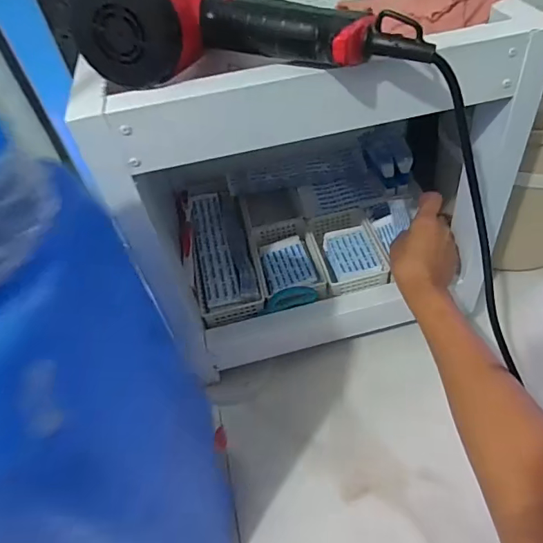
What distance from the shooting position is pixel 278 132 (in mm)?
350

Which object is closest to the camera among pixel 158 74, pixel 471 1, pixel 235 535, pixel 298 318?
pixel 158 74

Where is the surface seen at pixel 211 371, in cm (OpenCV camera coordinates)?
(-6.8, 11.4, 53.1)

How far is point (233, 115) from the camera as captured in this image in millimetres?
337

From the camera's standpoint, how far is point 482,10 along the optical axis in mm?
361

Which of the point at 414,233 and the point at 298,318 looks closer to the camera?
the point at 414,233

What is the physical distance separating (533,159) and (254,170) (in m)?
0.360

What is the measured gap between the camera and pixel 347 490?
1.538 ft

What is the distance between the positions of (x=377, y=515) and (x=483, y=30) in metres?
0.442

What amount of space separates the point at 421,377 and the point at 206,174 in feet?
1.289

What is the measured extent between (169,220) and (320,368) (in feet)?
0.956

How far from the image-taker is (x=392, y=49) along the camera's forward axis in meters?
0.283

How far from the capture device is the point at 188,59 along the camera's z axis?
1.079ft

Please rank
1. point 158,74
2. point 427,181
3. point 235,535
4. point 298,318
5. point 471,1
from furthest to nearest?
point 427,181 → point 298,318 → point 235,535 → point 471,1 → point 158,74

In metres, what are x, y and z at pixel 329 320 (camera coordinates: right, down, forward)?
(0.067, 0.055, 0.519)

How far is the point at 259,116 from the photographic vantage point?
13.38 inches

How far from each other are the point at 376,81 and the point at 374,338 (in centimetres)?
32.0

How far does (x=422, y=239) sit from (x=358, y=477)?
257 mm

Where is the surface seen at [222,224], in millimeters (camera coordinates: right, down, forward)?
(-66, -64, 624)

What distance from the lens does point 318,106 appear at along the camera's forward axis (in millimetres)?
334

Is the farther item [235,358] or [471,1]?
[235,358]

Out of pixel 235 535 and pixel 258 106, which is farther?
pixel 235 535

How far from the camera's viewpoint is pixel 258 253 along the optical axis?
0.583 m
